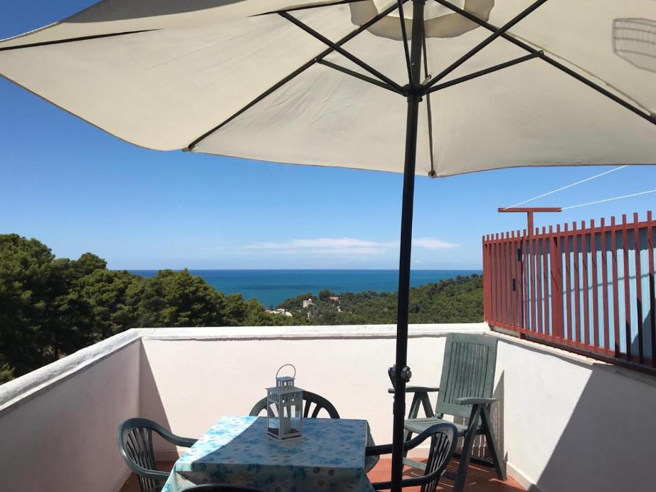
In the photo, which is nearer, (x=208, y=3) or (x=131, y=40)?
(x=208, y=3)

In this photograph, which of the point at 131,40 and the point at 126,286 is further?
the point at 126,286

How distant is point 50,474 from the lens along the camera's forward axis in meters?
2.56

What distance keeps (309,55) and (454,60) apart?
70cm

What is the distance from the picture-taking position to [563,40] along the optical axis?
211 cm

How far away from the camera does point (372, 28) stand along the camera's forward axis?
2.16 meters

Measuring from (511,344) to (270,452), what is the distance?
8.29ft

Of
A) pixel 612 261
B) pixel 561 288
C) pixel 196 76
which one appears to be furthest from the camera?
pixel 561 288

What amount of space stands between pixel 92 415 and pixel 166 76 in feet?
7.28

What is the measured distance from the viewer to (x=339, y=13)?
2.04 meters

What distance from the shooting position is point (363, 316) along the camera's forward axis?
16.8 metres

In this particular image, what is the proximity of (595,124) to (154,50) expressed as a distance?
2060 millimetres

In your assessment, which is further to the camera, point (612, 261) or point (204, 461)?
point (612, 261)

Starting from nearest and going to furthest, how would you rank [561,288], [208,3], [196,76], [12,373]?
1. [208,3]
2. [196,76]
3. [561,288]
4. [12,373]

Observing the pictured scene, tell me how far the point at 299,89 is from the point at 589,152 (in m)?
1.54

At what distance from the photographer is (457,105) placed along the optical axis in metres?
2.69

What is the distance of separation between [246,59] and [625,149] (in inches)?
75.7

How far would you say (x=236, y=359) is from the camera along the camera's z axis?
4.37 meters

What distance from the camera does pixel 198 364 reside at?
4.34m

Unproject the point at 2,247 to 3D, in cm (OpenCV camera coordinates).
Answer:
(-1848, 8, 2966)

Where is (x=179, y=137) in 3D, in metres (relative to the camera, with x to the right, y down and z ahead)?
(-0.70, -0.51, 2.47)

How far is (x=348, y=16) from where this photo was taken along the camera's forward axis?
208 cm

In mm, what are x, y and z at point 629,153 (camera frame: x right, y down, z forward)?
(1519, -467, 2694)
